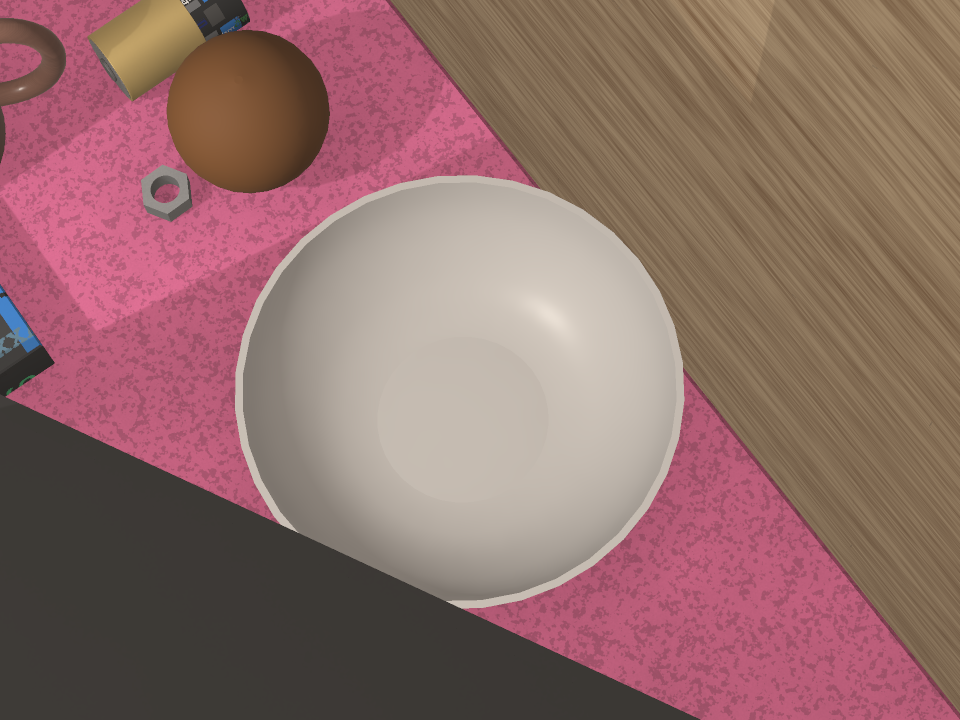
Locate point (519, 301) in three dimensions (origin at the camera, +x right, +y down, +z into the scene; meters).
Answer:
(0.016, -0.024, 0.957)

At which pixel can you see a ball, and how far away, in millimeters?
(248, 111), 924 millimeters

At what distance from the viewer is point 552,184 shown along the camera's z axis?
157.1 centimetres

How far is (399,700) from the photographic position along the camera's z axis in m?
0.462

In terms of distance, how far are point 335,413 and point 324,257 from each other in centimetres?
6.4

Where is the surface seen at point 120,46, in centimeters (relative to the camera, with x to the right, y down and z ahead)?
(-14.9, -13.0, 96.7)

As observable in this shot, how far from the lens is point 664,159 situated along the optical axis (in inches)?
51.22

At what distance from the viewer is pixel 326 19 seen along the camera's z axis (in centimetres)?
100.4

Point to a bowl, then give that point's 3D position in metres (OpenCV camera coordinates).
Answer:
[461, 388], at (-0.008, 0.012, 0.953)

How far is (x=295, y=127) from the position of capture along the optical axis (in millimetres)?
933

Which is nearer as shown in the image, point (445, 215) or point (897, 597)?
point (445, 215)

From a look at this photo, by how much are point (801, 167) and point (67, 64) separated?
0.349 meters

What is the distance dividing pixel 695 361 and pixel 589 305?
1.956 ft

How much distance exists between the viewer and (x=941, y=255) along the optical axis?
1.020 meters

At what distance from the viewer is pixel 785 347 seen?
132.5cm

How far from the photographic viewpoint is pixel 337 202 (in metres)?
0.980

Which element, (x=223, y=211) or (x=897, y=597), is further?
(x=897, y=597)

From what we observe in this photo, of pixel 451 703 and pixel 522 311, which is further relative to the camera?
pixel 522 311

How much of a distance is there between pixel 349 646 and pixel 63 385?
519 mm
